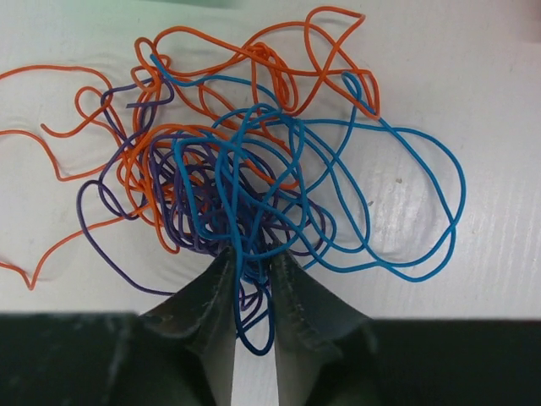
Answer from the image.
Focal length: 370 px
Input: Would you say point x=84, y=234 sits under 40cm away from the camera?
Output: yes
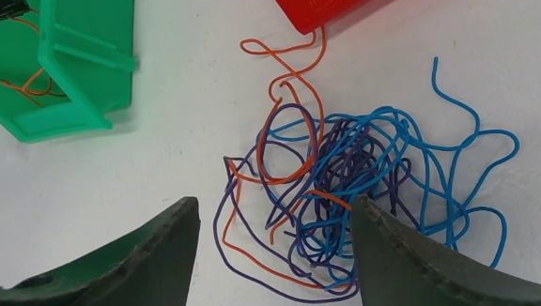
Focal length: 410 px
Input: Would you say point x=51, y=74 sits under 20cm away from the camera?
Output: no
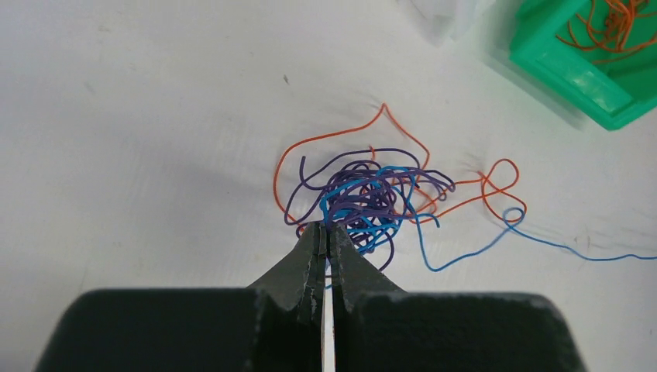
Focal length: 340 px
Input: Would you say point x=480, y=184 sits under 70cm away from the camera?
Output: yes
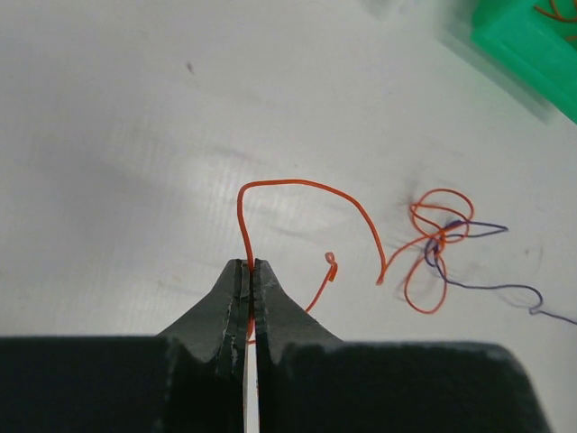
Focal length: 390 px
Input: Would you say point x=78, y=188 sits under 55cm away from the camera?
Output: yes
